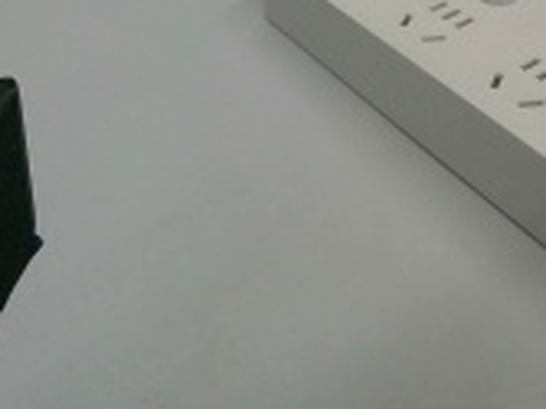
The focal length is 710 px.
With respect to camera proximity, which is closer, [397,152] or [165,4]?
[397,152]

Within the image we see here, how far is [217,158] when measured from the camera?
25.0 centimetres

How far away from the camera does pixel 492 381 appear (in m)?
0.189

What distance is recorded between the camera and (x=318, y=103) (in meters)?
0.267

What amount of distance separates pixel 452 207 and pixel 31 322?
134 mm

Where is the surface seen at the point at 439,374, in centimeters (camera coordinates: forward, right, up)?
(19.1, 4.4, -4.4)

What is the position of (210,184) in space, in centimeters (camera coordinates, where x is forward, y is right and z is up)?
(24.2, -2.1, 0.7)

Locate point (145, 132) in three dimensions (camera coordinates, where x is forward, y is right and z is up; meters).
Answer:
(0.262, -0.048, 0.027)

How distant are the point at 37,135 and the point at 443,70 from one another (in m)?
0.150

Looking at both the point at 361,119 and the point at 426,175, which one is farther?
the point at 361,119

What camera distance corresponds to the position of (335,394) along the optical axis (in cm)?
18.9

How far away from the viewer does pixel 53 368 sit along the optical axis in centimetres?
19.9

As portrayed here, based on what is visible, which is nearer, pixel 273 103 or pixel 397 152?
pixel 397 152

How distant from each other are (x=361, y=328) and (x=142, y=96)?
0.431 ft

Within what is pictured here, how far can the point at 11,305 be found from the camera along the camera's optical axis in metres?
0.214

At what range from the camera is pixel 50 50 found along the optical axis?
0.302 m

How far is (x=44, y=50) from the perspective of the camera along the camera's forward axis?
30.2 centimetres

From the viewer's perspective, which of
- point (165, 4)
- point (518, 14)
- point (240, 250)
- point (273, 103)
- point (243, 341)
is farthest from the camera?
point (165, 4)

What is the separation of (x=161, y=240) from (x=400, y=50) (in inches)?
3.96

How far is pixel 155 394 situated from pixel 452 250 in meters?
0.097

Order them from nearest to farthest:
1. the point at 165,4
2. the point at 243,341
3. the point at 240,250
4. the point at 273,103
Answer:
the point at 243,341 < the point at 240,250 < the point at 273,103 < the point at 165,4

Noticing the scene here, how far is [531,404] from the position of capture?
0.184 meters

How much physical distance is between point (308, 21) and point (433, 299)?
125mm
